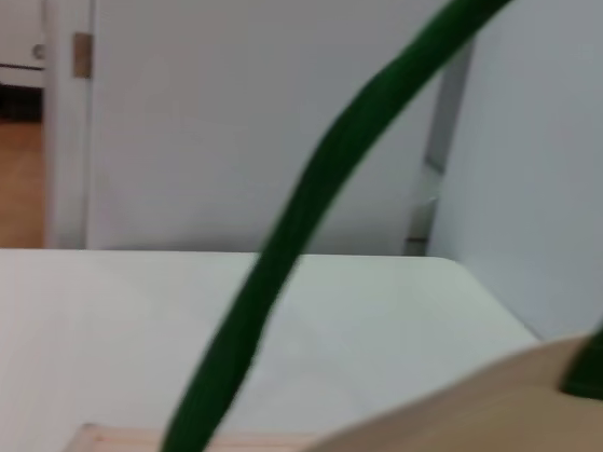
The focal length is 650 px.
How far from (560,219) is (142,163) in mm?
455

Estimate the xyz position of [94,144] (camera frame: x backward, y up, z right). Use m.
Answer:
(-0.739, 0.091, -0.229)

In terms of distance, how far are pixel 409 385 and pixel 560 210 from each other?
0.735 feet

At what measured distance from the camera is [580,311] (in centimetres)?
57.8

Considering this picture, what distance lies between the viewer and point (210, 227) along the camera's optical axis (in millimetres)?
804

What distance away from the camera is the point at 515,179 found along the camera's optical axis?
68.5 cm

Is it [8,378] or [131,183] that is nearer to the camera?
[8,378]

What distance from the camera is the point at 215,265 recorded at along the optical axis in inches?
28.12

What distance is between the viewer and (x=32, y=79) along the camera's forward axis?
3039mm

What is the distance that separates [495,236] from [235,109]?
32.8 cm

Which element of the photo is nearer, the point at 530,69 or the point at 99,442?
the point at 99,442

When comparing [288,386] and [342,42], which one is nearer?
[288,386]

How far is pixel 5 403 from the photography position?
0.467m

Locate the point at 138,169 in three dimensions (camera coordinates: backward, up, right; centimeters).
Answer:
(-76.0, 6.4, -18.6)

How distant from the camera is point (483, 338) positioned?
631 mm

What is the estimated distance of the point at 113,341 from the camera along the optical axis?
1.822 feet

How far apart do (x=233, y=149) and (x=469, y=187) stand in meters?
0.284

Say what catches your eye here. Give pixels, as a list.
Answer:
- handle [297,222]
